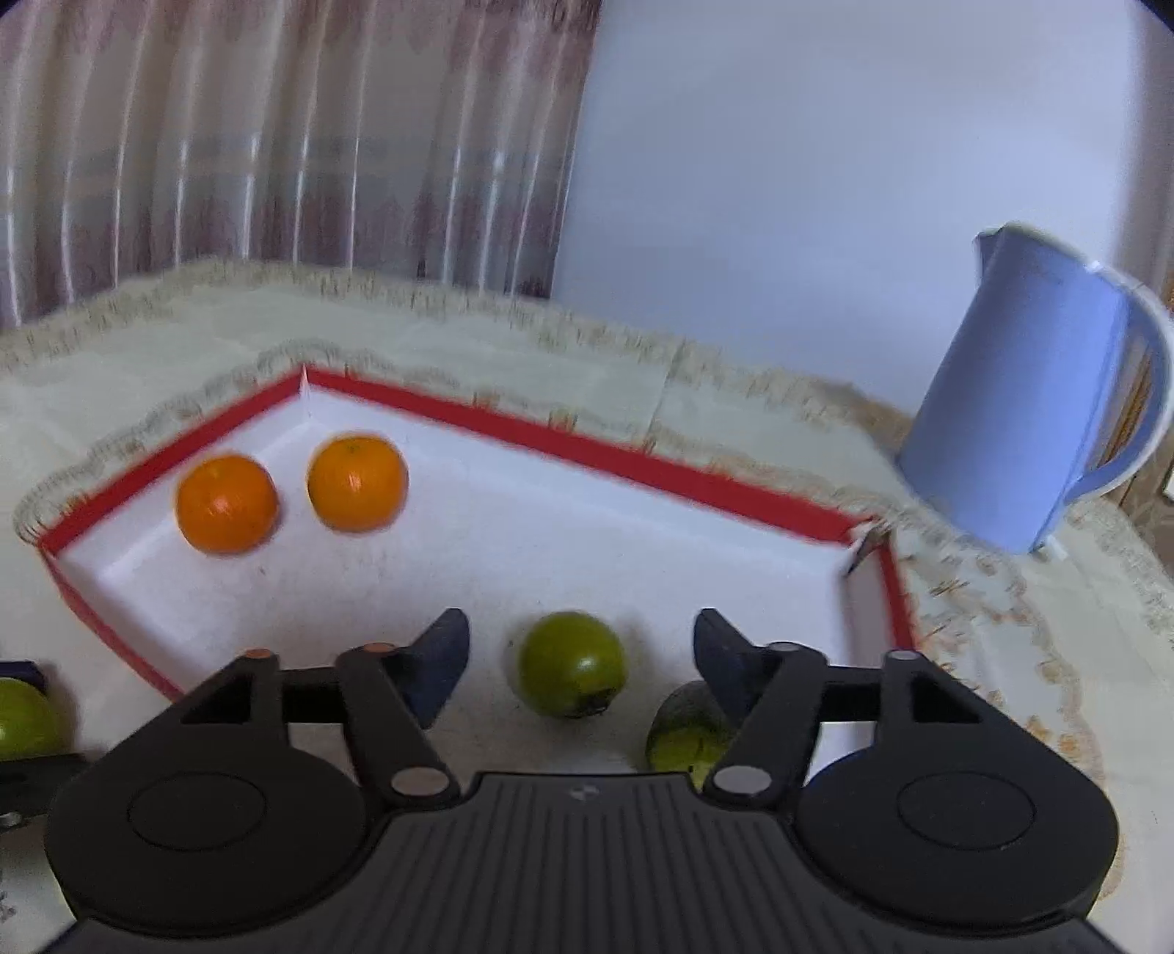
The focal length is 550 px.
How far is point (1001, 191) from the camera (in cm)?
61.4
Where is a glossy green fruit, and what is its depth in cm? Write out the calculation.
Pixel: (573, 663)
Edges: (522, 643), (619, 692)
Size in the image = sqrt((619 - 522)^2 + (692 - 643)^2) = 109 px
True size ≈ 3.3 cm
Distance from the camera = focal length * true size / size in the image = 550 * 3.3 / 109 = 16.7 cm
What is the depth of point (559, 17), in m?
0.91
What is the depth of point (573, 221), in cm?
117.9
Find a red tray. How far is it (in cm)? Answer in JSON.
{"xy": [587, 447], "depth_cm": 26.0}
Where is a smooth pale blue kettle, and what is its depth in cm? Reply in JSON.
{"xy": [1028, 410], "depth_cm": 28.8}
